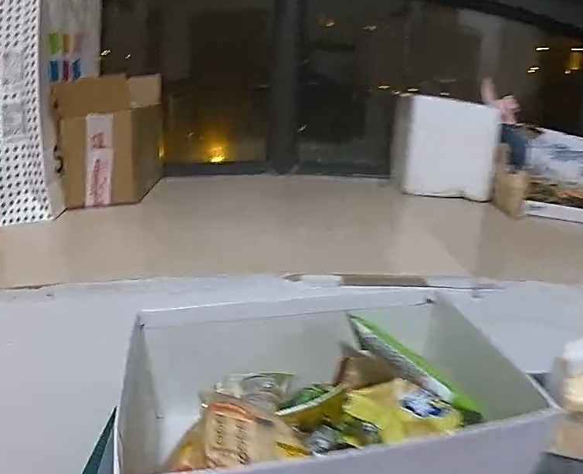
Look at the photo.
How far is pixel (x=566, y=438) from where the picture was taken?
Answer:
Somewhere near 0.360 metres.
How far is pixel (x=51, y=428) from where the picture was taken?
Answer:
Somewhere near 0.485 metres.
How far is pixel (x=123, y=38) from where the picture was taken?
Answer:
Somewhere near 0.891 metres.
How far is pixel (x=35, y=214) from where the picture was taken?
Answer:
Somewhere near 0.674 metres.
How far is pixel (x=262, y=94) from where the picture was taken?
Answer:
Somewhere near 0.946 metres.
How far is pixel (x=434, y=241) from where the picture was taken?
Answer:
Somewhere near 0.581 metres.
